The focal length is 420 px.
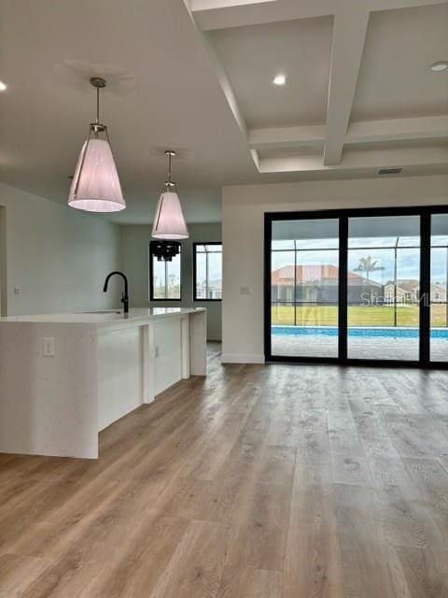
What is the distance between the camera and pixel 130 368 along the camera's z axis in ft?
11.8

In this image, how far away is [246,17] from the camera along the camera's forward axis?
2516mm

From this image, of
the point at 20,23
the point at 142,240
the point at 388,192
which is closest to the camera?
the point at 20,23

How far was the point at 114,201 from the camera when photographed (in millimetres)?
2865

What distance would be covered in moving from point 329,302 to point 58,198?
4.80 m

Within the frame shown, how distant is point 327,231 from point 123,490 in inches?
195

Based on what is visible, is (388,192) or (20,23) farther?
(388,192)

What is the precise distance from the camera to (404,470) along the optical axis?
2434 mm

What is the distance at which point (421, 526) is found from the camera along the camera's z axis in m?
1.85

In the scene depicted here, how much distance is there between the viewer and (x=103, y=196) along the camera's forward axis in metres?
2.79

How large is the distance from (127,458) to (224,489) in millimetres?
746

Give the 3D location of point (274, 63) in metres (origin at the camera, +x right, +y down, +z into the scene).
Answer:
(0.40, -1.86, 3.31)

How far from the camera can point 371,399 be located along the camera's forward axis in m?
4.09

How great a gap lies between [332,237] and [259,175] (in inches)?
57.3

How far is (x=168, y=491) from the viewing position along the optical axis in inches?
85.8

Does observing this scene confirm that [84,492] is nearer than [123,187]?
Yes

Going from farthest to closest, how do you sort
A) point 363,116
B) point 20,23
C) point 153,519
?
point 363,116 > point 20,23 > point 153,519

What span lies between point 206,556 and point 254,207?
17.5 ft

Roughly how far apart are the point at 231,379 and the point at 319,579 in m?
3.59

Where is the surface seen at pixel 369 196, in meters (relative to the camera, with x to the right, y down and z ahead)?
(2.09, -1.47, 6.03)

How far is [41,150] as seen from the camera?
4.78m

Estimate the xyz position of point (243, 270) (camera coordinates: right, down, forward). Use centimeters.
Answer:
(29, -44, 642)

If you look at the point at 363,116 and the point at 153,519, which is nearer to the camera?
the point at 153,519
